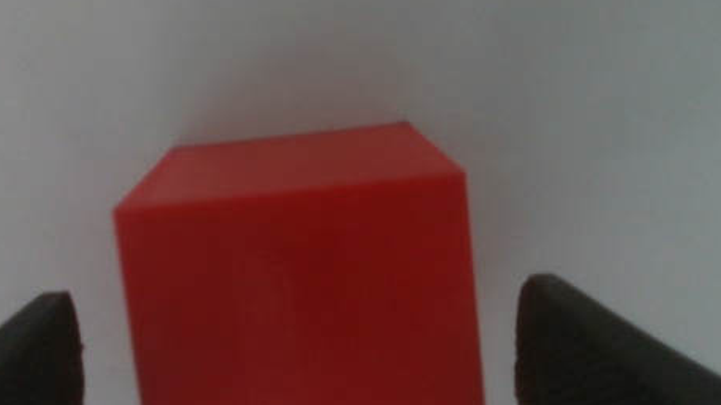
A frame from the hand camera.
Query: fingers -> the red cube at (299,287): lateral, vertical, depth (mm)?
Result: left: 3 millimeters / up: 13 millimeters / back: 8 millimeters
